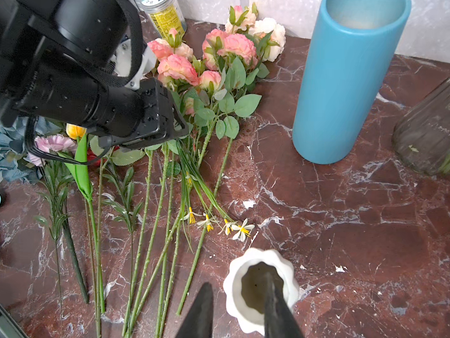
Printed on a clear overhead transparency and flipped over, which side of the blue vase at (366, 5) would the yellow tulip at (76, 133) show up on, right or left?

Right

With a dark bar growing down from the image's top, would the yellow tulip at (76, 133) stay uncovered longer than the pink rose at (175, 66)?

Yes

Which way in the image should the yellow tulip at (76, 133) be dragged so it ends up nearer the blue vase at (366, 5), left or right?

Right

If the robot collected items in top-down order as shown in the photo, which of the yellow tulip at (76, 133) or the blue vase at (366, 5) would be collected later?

The yellow tulip

